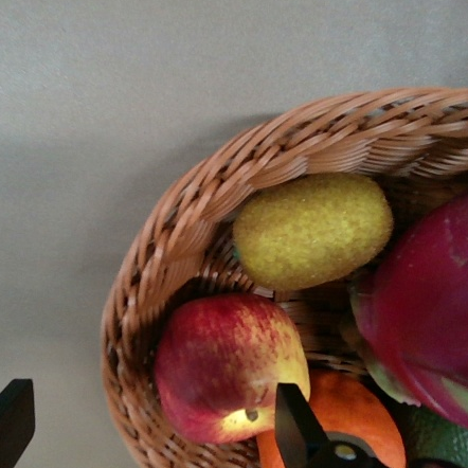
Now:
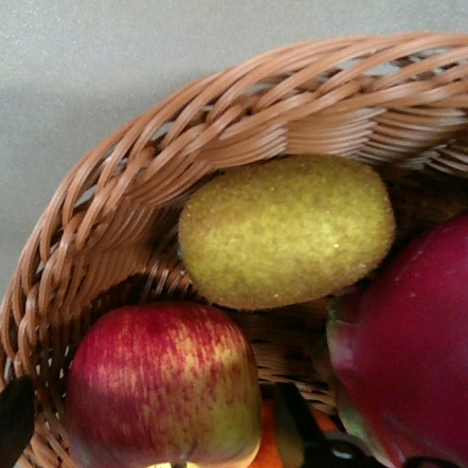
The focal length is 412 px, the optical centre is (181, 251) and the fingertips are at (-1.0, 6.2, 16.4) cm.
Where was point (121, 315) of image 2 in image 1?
[194, 305]
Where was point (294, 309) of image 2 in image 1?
[321, 294]
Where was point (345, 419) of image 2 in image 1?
[372, 371]
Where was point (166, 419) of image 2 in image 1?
[244, 372]
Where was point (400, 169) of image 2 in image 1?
[392, 177]
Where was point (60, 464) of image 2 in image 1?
[150, 431]
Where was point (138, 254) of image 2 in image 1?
[195, 261]
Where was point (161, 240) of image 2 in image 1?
[211, 249]
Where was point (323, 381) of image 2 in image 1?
[349, 351]
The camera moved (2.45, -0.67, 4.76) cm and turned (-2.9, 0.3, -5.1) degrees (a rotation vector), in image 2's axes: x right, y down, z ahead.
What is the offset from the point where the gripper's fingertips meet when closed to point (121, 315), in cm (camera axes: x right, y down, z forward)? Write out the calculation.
Match in image 1: (194, 305)
Lens distortion: small
Corrected for the turn = (194, 305) rotated by (2.9, -0.3, 5.1) degrees = (188, 285)
Shift in x = 188 - 121 = 67 px
Pixels from centre = 188 - 181 = 7 px
Depth = (focal length * move right - pixels from centre * move ahead) / shift = (412 * 2.45 - 7 * 4.76) / 67 = (1009.4 - 33.32) / 67 = 976.08 / 67 = 14.6 cm
Right of the camera = (x - centre x) * depth / focal length = (121 - 181) * 14.6 / 412 = -2.1 cm
Down from the camera = (y - centre y) * depth / focal length = (315 - 251) * 14.6 / 412 = 2.3 cm
From the fingertips = (right, down, depth) - fingertips = (-2.1, 2.3, 14.6) - (-1.0, 6.2, 16.4) = (-1.1, -3.9, -1.8) cm
Between the fingers? no
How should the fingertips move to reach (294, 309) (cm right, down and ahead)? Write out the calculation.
Match in image 1: (321, 294)
Lens distortion: small
Corrected for the turn = (321, 294) rotated by (2.9, -0.3, 5.1) degrees = (315, 285)
Shift in y = 285 - 309 = -24 px
Pixels from centre = 285 - 251 = 34 px
Depth = (focal length * move down - pixels from centre * move ahead) / shift = (412 * (-0.67) - 34 * 4.76) / (-24) = (-276.04 - 161.84) / (-24) = -437.88 / (-24) = 18.2 cm
Right of the camera = (x - centre x) * depth / focal length = (294 - 181) * 18.2 / 412 = 5.0 cm
Down from the camera = (y - centre y) * depth / focal length = (309 - 251) * 18.2 / 412 = 2.6 cm
From the fingertips = (right, down, depth) - fingertips = (5.0, 2.6, 18.2) - (-1.0, 6.2, 16.4) = (6.0, -3.6, 1.8) cm
Between the fingers? no
